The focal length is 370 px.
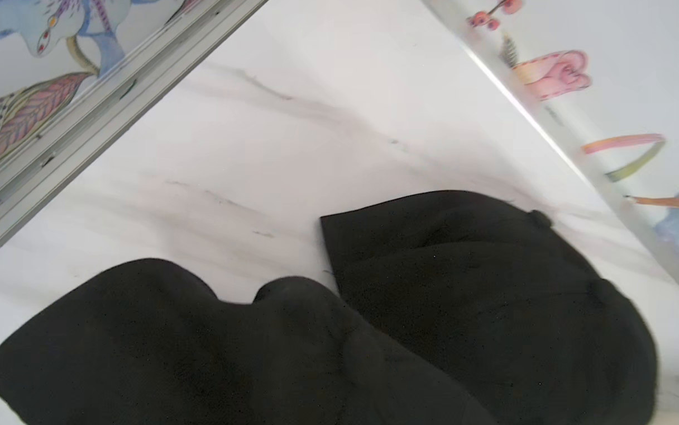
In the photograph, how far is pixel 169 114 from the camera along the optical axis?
0.886 feet

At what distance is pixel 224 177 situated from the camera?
27.7cm

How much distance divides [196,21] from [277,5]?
0.08 metres

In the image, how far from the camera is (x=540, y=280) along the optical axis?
23.9 cm

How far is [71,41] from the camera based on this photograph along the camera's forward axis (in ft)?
0.81

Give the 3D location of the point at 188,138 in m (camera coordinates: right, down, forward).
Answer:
(-0.115, -0.052, 0.272)

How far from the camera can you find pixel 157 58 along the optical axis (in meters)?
0.32

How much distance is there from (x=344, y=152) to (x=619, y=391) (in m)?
0.22

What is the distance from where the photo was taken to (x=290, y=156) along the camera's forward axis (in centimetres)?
30.1

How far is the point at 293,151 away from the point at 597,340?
224mm

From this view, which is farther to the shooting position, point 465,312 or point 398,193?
point 398,193

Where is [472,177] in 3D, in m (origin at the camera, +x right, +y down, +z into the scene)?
(0.114, -0.028, 0.366)

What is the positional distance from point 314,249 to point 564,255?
16.8cm

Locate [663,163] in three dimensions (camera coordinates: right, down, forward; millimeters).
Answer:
(302, -42, 420)

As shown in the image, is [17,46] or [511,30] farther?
[511,30]

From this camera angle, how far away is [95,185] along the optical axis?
24.0 cm

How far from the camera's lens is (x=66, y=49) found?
0.818 ft

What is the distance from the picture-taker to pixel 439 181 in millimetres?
352

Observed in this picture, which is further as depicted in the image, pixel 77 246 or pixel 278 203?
pixel 278 203

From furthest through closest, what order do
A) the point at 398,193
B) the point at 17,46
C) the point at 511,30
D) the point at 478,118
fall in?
the point at 511,30
the point at 478,118
the point at 398,193
the point at 17,46

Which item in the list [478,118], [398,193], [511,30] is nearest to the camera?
[398,193]

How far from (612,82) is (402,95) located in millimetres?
194

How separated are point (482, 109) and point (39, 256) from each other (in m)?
0.39
